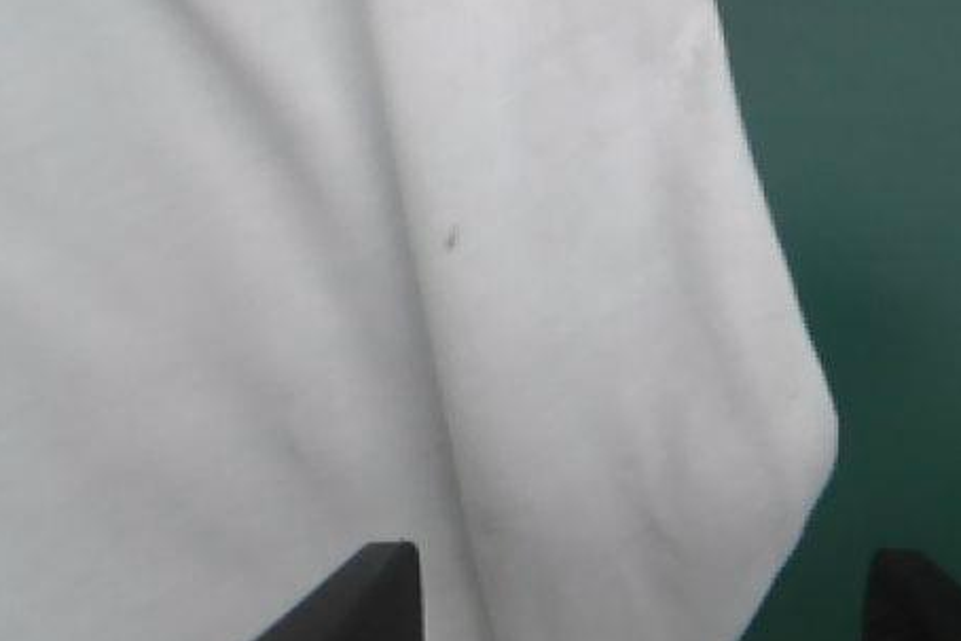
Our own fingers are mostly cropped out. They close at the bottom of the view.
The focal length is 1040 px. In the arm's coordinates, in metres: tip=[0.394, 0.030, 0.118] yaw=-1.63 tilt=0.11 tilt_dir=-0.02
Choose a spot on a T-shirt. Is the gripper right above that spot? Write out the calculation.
T-shirt: at (382, 269)
Going straight down, the gripper lands at: (640, 484)
Error right in the image: about -0.039 m
Error up in the image: about 0.033 m
Image right, in the arm's axes = (cos(yaw), sin(yaw)) = (cos(-1.63), sin(-1.63)) = (-0.059, -0.998)
Image up, in the arm's axes = (-sin(yaw), cos(yaw)) = (0.998, -0.059)
Move = error right * image right + error up * image up = -0.039 * (-0.059, -0.998) + 0.033 * (0.998, -0.059) = (0.035, 0.037) m
Target = tip + move = (0.394, 0.030) + (0.035, 0.037) = (0.429, 0.067) m
Distance to move = sqrt(0.035^2 + 0.037^2) = 0.051 m
Lined up (within 0.02 m)? 0.051 >= 0.02, so no
